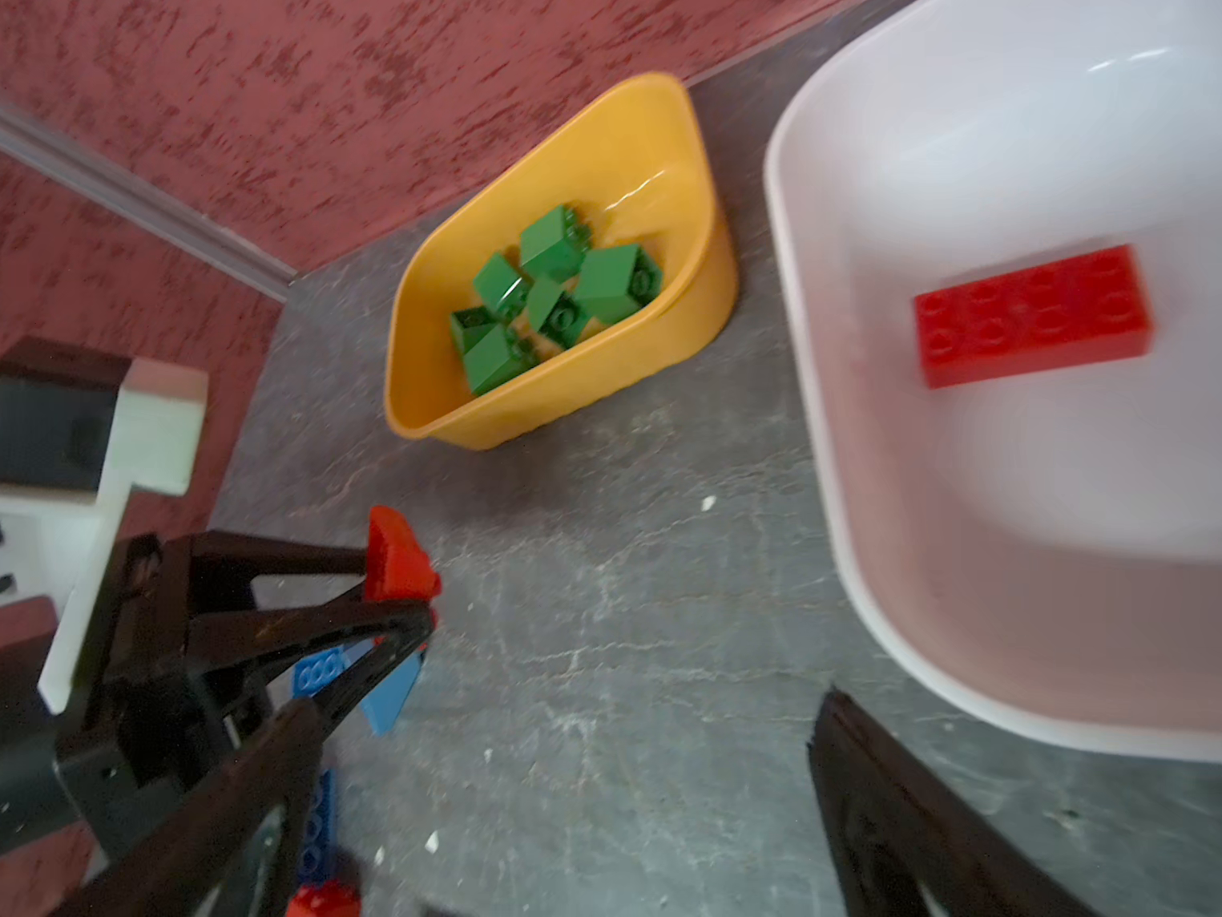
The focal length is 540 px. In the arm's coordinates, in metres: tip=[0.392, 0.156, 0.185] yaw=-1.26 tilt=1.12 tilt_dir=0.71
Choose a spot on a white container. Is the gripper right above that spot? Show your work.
White container: pixel (1082, 527)
Going straight down, the gripper lands at: (828, 736)
Offset right in the image: about 0.096 m
Offset up in the image: about 0.056 m
Image right, in the arm's axes = (cos(yaw), sin(yaw)) = (cos(-1.26), sin(-1.26)) = (0.306, -0.952)
Image up, in the arm's axes = (-sin(yaw), cos(yaw)) = (0.952, 0.306)
Move = offset right * image right + offset up * image up = 0.096 * (0.306, -0.952) + 0.056 * (0.952, 0.306) = (0.083, -0.074) m
Goal = tip + move = (0.392, 0.156) + (0.083, -0.074) = (0.475, 0.082) m
Distance to move = sqrt(0.083^2 + (-0.074)^2) = 0.111 m
Lined up (within 0.02 m)? 0.111 >= 0.02, so no
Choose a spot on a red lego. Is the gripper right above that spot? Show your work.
Red lego: pixel (1061, 313)
Going straight down, the gripper lands at: (828, 736)
Offset right in the image: about 0.113 m
Offset up in the image: about 0.118 m
Image right, in the arm's axes = (cos(yaw), sin(yaw)) = (cos(-1.26), sin(-1.26)) = (0.306, -0.952)
Image up, in the arm's axes = (-sin(yaw), cos(yaw)) = (0.952, 0.306)
Move = offset right * image right + offset up * image up = 0.113 * (0.306, -0.952) + 0.118 * (0.952, 0.306) = (0.147, -0.071) m
Goal = tip + move = (0.392, 0.156) + (0.147, -0.071) = (0.539, 0.085) m
Distance to move = sqrt(0.147^2 + (-0.071)^2) = 0.163 m
Lined up (within 0.02 m)? 0.163 >= 0.02, so no
